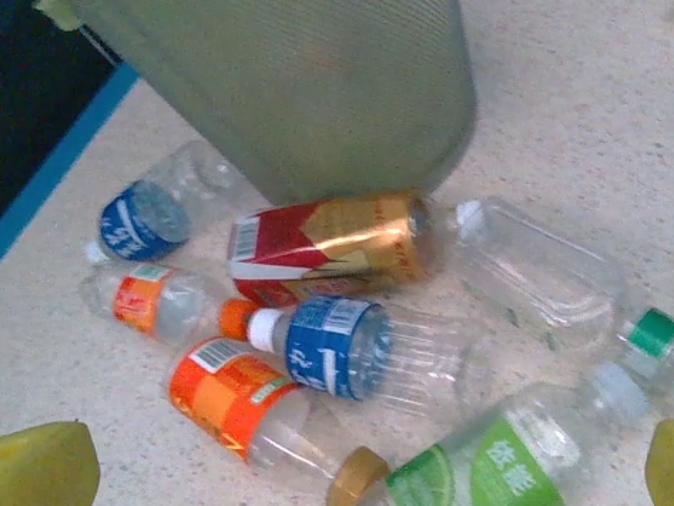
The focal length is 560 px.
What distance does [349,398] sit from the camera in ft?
1.130

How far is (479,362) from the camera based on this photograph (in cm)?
33.3

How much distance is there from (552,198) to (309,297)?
0.188m

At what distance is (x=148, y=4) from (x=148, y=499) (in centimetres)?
32.6

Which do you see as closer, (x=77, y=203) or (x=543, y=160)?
(x=543, y=160)

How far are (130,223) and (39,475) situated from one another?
426mm

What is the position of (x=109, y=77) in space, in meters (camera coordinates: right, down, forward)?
(-0.307, -0.237, 0.759)

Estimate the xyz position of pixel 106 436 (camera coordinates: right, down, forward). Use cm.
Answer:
(-18.1, 14.4, 44.6)

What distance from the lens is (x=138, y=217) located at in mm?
479

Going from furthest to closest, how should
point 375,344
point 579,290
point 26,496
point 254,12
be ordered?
1. point 375,344
2. point 579,290
3. point 254,12
4. point 26,496

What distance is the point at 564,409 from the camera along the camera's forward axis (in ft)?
0.918

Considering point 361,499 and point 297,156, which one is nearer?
point 361,499

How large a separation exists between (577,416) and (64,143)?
681mm

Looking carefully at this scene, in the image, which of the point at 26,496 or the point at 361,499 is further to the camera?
the point at 361,499

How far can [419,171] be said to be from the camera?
0.415 meters

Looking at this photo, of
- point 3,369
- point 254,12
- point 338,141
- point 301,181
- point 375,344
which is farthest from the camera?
point 3,369

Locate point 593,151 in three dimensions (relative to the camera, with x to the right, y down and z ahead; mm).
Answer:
(189, -75, 401)

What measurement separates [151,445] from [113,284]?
12.7cm

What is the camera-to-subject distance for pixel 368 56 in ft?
1.044

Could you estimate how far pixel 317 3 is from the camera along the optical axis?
0.281 meters

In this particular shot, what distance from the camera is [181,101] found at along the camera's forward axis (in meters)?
0.354

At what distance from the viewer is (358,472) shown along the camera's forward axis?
0.314m

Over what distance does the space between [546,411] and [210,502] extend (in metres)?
0.236
